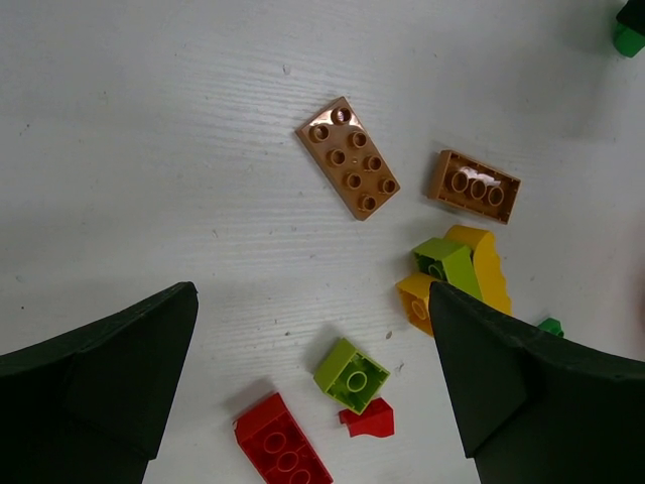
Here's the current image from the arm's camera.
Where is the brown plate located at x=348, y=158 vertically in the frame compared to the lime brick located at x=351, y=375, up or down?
Up.
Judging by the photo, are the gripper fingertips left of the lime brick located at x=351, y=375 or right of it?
Left.
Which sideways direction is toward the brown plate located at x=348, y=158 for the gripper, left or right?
Right.
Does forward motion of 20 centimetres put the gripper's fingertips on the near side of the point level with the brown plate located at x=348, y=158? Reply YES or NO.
NO.
